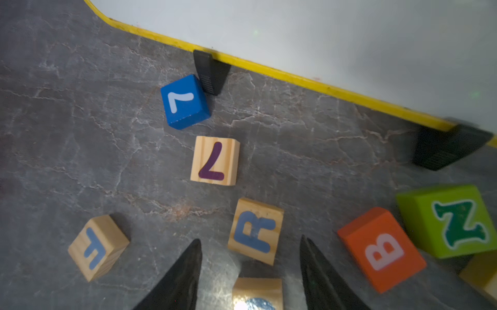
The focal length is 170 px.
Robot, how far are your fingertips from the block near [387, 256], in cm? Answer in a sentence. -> Measured from the fingertips, the block near [387, 256] is 7.4 cm away.
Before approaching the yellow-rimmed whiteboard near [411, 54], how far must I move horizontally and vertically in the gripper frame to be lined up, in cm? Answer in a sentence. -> The in-plane displacement from the gripper axis to the yellow-rimmed whiteboard near [411, 54] amounts to 7.3 cm to the right and 8.9 cm up.
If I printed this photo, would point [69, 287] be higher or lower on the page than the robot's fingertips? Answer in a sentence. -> In the photo, point [69, 287] appears lower than the robot's fingertips.
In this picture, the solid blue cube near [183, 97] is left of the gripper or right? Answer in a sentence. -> Measured against the claw, the solid blue cube near [183, 97] lies left.
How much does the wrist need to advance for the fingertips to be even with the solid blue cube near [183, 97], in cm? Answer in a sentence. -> Counting only the direction the gripper points, the solid blue cube near [183, 97] is ahead of the jaw tips by 6.9 cm.
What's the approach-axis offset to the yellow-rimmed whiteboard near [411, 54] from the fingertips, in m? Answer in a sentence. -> The along-axis distance from the fingertips to the yellow-rimmed whiteboard near [411, 54] works out to 0.027 m.
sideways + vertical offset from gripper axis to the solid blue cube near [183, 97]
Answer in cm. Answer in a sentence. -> The in-plane displacement from the gripper axis to the solid blue cube near [183, 97] amounts to 4.9 cm to the left and 6.4 cm up.
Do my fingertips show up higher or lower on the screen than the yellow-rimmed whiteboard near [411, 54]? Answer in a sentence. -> The fingertips are lower in the photo.
